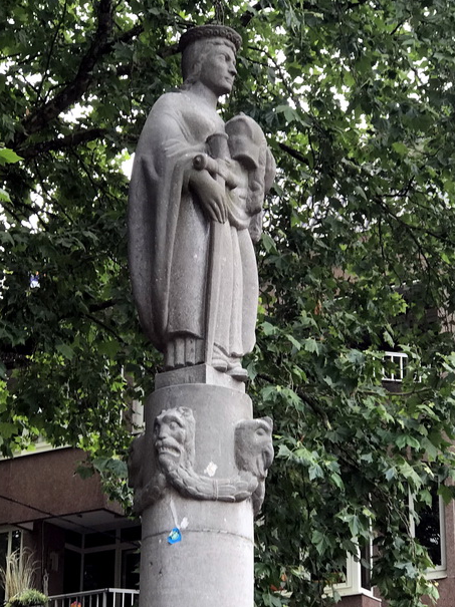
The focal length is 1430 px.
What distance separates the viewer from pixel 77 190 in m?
15.7

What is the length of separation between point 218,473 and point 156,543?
509mm

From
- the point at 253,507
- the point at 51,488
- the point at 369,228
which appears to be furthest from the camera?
the point at 51,488

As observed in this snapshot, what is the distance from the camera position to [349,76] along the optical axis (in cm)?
1544

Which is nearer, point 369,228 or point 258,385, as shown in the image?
point 258,385

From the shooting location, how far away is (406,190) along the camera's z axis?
15.1m

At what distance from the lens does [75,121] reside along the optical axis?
1624 cm

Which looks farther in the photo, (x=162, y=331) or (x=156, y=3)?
(x=156, y=3)

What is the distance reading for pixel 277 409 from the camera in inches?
520

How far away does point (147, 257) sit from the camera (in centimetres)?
838

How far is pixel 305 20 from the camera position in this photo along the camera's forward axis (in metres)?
13.3

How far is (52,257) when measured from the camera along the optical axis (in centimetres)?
1465

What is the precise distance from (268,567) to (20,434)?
511 cm

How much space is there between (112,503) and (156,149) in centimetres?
1834

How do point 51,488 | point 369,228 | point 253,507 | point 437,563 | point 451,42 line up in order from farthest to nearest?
point 51,488
point 437,563
point 369,228
point 451,42
point 253,507

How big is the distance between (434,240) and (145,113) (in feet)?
10.9

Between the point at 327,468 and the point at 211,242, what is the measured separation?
4.66m

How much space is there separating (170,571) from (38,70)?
29.3ft

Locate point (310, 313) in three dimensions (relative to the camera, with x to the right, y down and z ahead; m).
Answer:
(0.86, 0.10, 14.75)

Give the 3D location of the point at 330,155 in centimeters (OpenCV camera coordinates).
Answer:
(105, -150, 1454)

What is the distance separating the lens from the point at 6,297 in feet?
47.7

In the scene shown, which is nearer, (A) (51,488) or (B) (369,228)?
(B) (369,228)

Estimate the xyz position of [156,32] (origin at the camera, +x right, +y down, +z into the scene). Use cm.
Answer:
(-72, -272, 1447)
